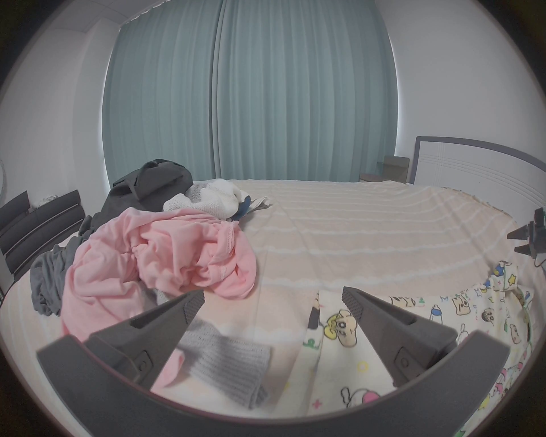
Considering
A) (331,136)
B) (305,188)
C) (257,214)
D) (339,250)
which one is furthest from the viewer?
(331,136)

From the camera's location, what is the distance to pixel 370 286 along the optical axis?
0.178m

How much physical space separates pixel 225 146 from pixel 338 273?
1286 millimetres

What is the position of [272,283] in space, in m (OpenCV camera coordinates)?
(0.000, 0.091, 0.196)

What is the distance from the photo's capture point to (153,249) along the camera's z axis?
0.124 metres

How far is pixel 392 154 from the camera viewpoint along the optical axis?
1184mm

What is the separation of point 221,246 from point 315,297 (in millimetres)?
136

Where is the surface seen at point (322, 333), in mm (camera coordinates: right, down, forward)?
(50, 115, 120)

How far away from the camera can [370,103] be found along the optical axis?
3.265ft

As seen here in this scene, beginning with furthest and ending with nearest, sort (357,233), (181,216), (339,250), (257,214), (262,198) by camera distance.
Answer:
(262,198) → (257,214) → (357,233) → (339,250) → (181,216)

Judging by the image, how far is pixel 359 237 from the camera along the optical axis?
30.3 cm

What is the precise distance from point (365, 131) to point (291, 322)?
1613mm

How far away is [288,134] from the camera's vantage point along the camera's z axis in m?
1.126

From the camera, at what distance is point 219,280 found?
0.172 m

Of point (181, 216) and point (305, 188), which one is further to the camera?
point (305, 188)

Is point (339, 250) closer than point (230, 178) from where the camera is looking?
Yes

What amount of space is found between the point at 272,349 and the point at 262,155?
1275 millimetres

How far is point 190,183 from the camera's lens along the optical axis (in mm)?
269

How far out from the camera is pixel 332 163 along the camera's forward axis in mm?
1219

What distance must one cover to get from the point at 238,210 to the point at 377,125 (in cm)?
159.2

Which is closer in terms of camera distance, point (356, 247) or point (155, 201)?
point (155, 201)

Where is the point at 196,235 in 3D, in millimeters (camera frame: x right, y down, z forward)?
(-96, 22, 172)

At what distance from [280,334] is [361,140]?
1.577 m
